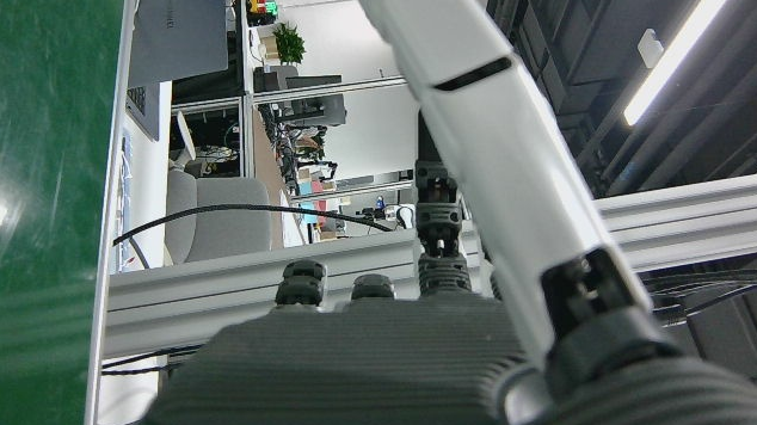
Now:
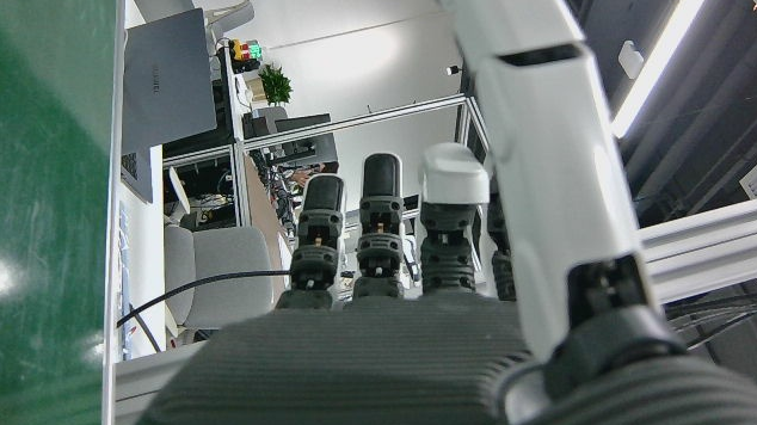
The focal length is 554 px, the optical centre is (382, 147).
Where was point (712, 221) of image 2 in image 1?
[724, 189]
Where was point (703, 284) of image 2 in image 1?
[711, 251]
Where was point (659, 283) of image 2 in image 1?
[664, 245]
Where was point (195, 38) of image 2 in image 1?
out of view
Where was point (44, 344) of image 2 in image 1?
[38, 224]
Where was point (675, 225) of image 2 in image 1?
[686, 190]
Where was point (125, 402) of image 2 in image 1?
[118, 313]
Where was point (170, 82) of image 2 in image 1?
[184, 20]
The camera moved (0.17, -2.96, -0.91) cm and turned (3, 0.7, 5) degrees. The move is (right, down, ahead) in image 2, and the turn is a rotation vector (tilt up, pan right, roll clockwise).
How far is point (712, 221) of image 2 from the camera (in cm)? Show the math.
In image 1: (724, 189)
Lens distortion: small
Without the rotation = (724, 189) rotated by (-3, -0.7, -5) degrees = (720, 188)
Parallax in y = 188 − 221 = -33 px
Pixels from centre = 188 − 147 = 41 px
Depth = (focal length × move down − pixels from centre × move ahead) / parallax = (554 × (-2.96) − 41 × (-0.91)) / (-33) = (-1639.84 − (-37.31)) / (-33) = -1602.53 / (-33) = 48.6 cm
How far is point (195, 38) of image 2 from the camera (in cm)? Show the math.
In image 1: out of view, so can't triangulate
Depth by eye ≈ 113.2 cm
